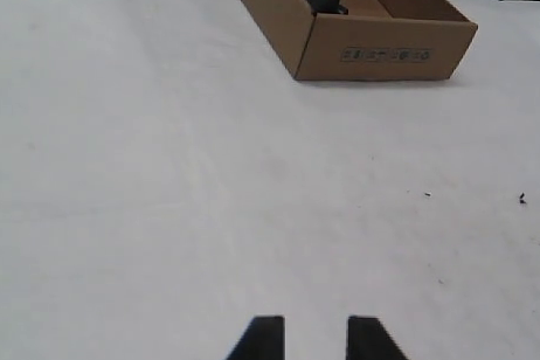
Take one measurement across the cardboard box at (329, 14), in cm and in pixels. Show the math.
True span ≈ 16.8 cm
Opposite edges: (250, 14), (461, 14)
Apparent span = 461 − 250 = 211 px
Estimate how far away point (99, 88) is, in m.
0.338
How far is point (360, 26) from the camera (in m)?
0.390
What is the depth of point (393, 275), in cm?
30.4
